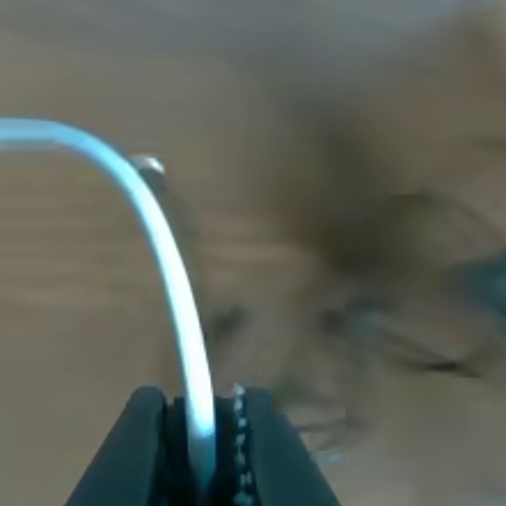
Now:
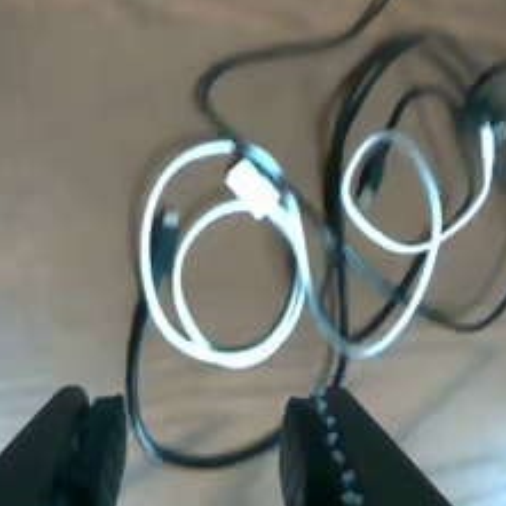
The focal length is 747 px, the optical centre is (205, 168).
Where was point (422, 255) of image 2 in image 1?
hidden
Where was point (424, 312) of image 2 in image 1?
hidden
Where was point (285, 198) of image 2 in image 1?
hidden
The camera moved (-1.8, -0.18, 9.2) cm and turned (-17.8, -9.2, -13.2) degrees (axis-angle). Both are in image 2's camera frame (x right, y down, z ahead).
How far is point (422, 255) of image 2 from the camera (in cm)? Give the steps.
In image 1: hidden, so can't triangulate
Depth: about 41.6 cm
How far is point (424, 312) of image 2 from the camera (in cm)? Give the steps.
In image 1: hidden, so can't triangulate
Depth: about 41.4 cm
